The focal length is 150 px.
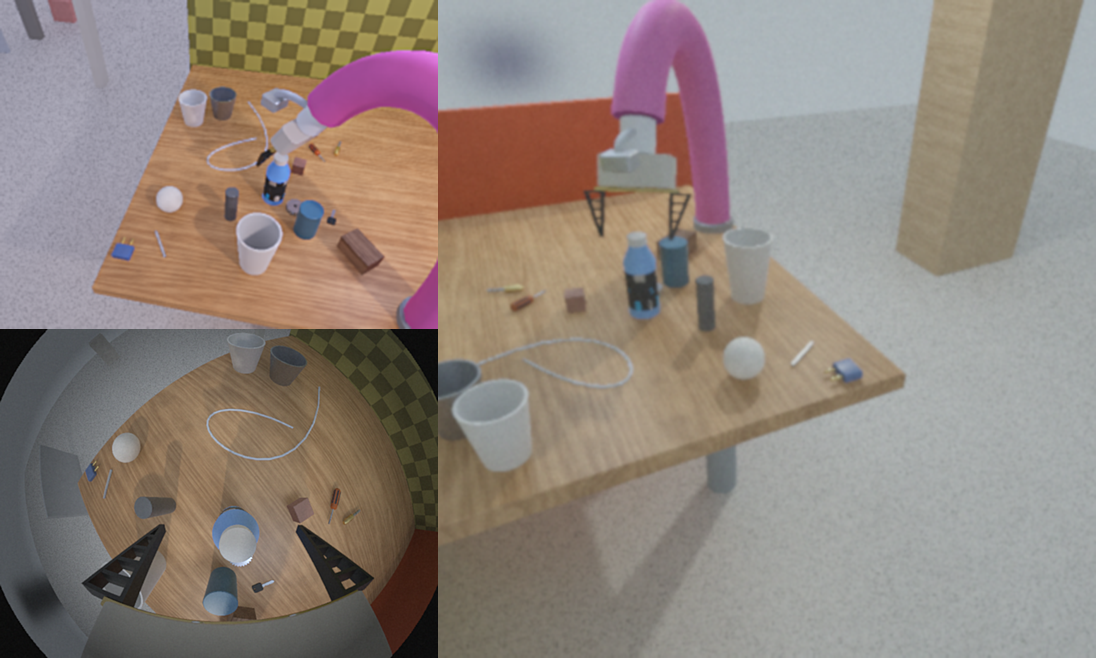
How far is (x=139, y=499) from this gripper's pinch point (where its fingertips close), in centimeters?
13.0

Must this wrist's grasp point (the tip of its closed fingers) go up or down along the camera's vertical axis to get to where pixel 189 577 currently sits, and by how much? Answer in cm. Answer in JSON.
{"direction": "down", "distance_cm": 13.3}

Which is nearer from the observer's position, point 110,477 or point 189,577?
point 189,577

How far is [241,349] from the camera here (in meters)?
0.18

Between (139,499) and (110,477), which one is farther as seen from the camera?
(110,477)

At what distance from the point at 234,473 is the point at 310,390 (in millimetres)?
288

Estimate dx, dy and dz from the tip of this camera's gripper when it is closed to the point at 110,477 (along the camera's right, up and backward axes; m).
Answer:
(-0.258, 0.065, -0.159)

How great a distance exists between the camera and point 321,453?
0.785 ft

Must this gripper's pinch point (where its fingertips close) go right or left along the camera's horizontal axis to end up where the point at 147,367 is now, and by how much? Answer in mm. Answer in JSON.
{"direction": "left", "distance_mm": 904}

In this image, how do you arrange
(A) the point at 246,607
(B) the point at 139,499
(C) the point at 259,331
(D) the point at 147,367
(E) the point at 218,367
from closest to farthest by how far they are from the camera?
(B) the point at 139,499 < (A) the point at 246,607 < (E) the point at 218,367 < (C) the point at 259,331 < (D) the point at 147,367

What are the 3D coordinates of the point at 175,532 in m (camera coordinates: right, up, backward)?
(-0.079, -0.072, -0.255)

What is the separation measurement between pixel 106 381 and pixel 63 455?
4.057ft

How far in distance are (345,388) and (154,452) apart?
54.7cm

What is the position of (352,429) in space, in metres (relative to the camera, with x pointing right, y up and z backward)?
(0.328, 0.158, -0.233)

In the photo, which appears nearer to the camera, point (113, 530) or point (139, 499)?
point (139, 499)

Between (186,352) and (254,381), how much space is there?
5.865 ft

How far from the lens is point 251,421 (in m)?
0.25

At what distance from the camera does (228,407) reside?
0.26 m

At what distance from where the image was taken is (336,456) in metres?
0.24

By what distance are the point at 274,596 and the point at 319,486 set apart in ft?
0.78

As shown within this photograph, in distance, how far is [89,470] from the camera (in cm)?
26.4

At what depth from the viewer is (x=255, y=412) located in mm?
249

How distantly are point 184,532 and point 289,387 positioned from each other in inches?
15.04

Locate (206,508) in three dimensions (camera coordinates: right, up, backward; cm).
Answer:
(-2.2, -2.7, -25.2)

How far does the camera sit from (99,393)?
126.8 cm

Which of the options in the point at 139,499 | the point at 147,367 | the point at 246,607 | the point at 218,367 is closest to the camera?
the point at 139,499

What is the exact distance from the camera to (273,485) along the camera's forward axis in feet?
0.80
